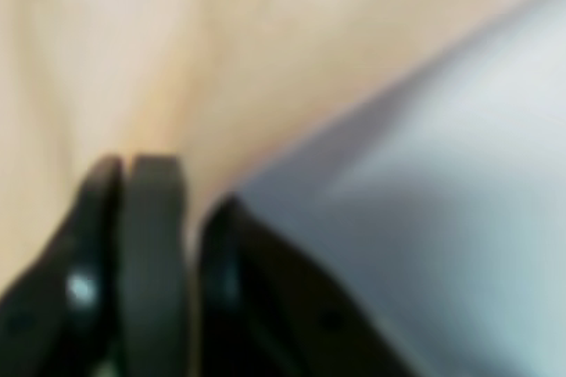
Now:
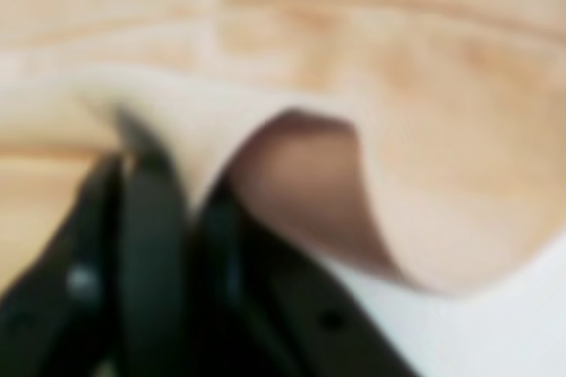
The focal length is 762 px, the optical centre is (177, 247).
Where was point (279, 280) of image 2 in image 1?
on the gripper
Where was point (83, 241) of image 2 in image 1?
on the gripper
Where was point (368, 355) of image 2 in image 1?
on the gripper
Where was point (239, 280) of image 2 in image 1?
on the gripper
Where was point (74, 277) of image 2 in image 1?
on the gripper
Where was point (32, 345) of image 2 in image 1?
on the gripper
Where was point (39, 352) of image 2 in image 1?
on the gripper
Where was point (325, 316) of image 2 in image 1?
on the gripper
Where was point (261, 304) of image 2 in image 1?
on the gripper
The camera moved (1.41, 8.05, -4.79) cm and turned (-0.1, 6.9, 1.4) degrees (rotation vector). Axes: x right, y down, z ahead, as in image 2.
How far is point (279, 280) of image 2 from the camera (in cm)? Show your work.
Match in image 1: it moves with the camera, so can't triangulate
Depth by eye ~ 8.9 cm
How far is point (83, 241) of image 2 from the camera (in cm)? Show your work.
Match in image 1: it moves with the camera, so can't triangulate
Depth by eye ~ 9.4 cm
